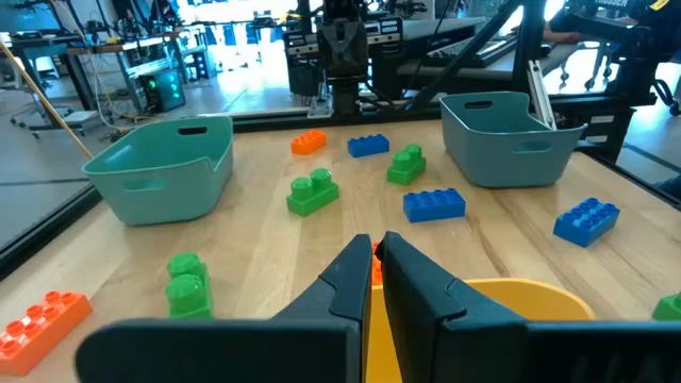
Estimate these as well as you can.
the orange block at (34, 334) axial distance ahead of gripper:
108mm
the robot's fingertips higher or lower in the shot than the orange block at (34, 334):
higher
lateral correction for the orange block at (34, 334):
left
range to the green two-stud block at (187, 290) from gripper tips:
215mm
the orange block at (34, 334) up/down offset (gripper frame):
131mm down
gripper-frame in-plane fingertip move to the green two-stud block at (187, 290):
133mm left / 107mm down
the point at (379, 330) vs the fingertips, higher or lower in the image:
lower
